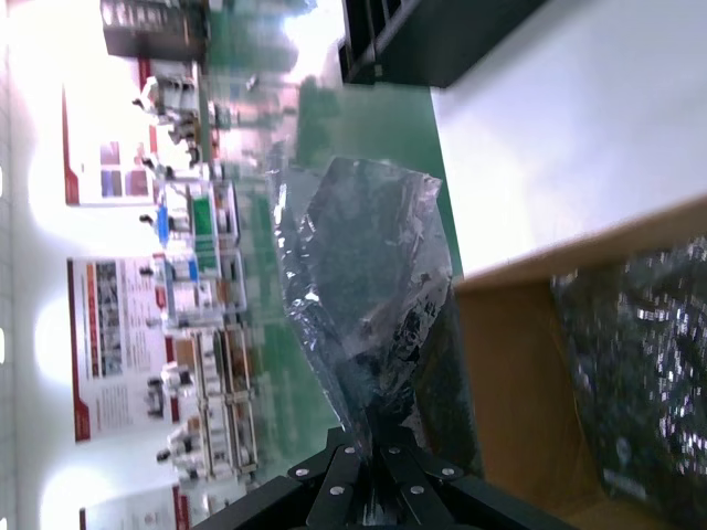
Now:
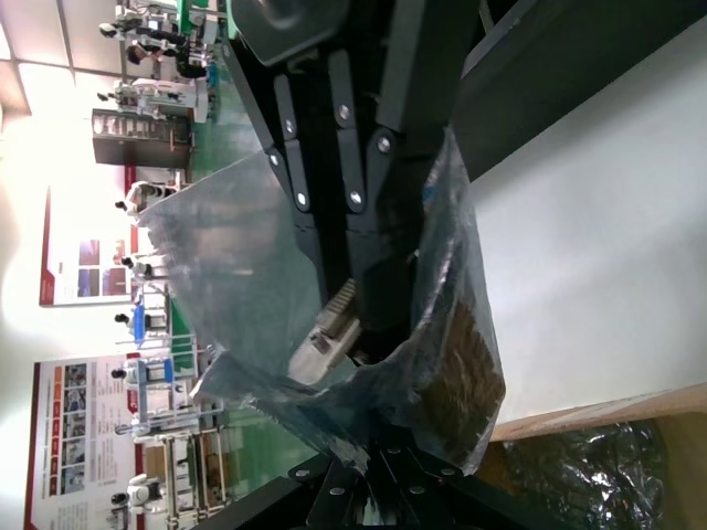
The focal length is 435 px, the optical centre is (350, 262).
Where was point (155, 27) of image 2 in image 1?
out of view
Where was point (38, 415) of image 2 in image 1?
[75, 308]
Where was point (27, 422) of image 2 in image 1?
[66, 313]
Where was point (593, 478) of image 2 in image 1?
[656, 315]
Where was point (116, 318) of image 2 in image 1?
[140, 218]
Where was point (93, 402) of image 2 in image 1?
[124, 298]
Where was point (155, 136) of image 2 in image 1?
[168, 26]
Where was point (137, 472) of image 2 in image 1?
[169, 360]
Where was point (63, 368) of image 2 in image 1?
[94, 265]
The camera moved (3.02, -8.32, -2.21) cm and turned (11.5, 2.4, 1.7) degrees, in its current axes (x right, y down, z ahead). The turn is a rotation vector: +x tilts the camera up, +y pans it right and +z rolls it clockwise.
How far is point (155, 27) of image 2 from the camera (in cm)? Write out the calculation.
In image 1: out of view, so can't triangulate
Estimated depth ≈ 544.3 cm
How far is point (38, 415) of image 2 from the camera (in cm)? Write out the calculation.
In image 1: (75, 308)
Lens distortion: small
With the camera's turn undone = (75, 308) rotated by (-11.5, -2.4, -1.7) degrees = (38, 411)
Shift in y = 411 - 415 = -4 px, too small to triangulate
Estimated depth ≈ 587.6 cm
